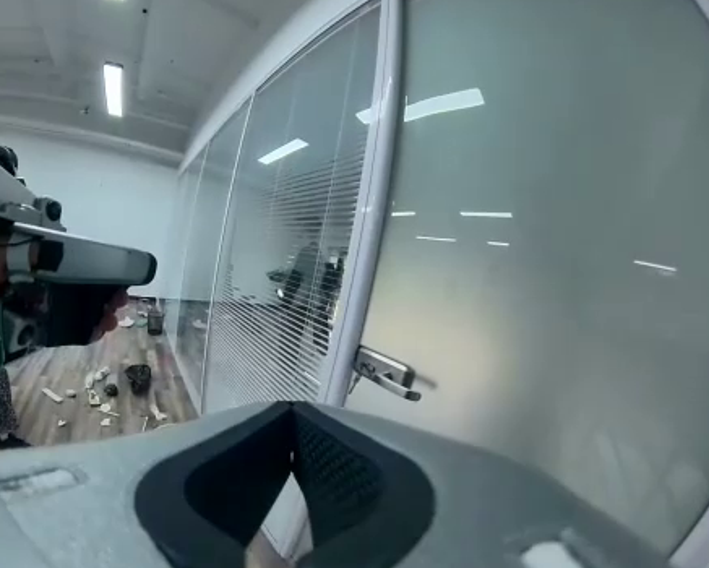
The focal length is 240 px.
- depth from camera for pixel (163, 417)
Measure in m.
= 1.26
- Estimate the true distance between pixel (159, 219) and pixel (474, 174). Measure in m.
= 4.86
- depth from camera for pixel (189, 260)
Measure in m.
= 2.01
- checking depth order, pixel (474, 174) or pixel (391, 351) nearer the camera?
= pixel (474, 174)
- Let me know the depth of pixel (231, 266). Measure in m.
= 1.28
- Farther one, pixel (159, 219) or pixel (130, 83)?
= pixel (159, 219)
